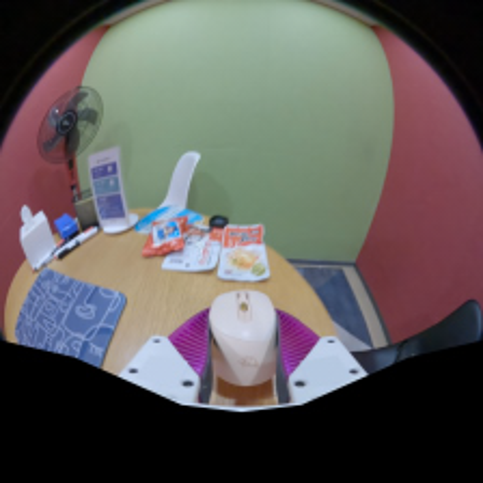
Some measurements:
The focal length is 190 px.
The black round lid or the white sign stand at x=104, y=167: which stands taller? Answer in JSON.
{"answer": "white sign stand"}
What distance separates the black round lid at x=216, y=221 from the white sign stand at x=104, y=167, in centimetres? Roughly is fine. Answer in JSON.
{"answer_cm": 30}
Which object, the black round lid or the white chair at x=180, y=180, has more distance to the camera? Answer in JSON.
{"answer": "white chair"}
